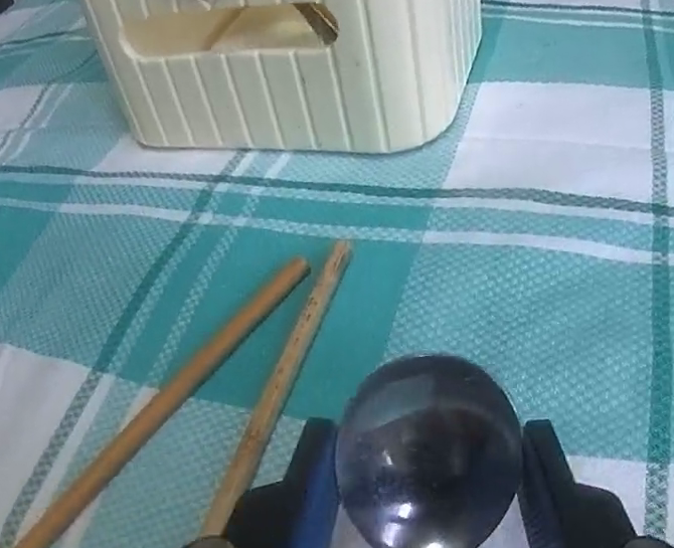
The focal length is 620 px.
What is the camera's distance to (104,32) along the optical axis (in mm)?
234

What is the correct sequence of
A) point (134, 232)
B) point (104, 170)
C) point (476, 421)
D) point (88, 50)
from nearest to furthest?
point (476, 421) → point (134, 232) → point (104, 170) → point (88, 50)

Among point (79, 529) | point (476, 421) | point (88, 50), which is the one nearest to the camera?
point (476, 421)

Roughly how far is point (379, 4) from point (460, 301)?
0.101m

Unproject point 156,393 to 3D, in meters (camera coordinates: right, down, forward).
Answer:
(-0.056, 0.036, 0.183)

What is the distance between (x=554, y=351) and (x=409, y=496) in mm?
79

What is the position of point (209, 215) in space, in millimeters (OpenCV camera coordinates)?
(-50, -22, 236)

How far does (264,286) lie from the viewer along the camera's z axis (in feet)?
0.656

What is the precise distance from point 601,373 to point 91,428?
0.499 ft

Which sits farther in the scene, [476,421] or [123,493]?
[123,493]

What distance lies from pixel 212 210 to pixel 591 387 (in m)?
0.153

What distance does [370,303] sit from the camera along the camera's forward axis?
7.49 inches

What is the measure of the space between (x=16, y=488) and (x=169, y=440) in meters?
0.056

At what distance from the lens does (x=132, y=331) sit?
20.3 cm

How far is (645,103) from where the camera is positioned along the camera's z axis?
0.233 metres

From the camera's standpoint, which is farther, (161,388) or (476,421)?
(161,388)

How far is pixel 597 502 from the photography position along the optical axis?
0.082 meters

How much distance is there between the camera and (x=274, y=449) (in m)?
0.162

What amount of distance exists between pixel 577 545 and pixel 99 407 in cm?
15.4

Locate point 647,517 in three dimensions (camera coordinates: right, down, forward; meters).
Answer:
(0.073, 0.060, 0.127)

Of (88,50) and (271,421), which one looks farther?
(88,50)

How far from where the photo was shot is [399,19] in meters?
0.198

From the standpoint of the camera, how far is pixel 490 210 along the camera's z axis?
0.207m
